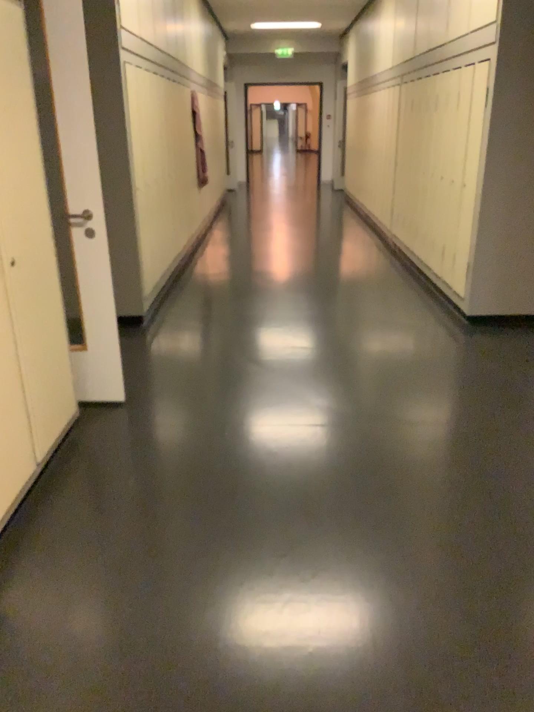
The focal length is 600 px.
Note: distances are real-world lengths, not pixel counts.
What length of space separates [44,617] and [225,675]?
1.95 ft

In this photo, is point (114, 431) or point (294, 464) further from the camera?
point (114, 431)

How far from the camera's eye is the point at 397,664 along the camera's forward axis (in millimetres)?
1643

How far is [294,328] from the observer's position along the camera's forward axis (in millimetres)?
4293

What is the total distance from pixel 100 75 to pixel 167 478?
2.46 metres

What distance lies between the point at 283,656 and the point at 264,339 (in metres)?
2.59

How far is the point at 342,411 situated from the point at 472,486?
813 millimetres

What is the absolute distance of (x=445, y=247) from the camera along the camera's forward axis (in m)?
4.74

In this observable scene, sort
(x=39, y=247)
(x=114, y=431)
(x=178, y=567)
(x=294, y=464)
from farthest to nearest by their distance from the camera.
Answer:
(x=114, y=431) > (x=294, y=464) > (x=39, y=247) > (x=178, y=567)

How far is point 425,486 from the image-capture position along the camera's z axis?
8.01ft

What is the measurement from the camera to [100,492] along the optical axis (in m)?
2.42

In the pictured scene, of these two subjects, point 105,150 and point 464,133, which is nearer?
point 105,150

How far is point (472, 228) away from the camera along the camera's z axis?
413cm

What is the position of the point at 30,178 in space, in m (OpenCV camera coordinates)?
(-0.90, -0.65, 2.29)

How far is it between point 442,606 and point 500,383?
1.82m

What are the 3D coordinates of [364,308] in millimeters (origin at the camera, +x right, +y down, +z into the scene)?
(777, -311, 4715)

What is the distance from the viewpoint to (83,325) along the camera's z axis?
296 centimetres

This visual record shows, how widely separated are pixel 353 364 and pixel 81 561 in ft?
6.86

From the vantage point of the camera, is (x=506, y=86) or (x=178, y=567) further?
(x=506, y=86)

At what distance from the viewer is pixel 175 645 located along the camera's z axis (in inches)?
67.3

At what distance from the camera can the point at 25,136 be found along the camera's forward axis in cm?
226

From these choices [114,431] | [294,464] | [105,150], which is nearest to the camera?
[294,464]

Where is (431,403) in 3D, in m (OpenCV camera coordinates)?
(0.87, 0.29, 3.14)
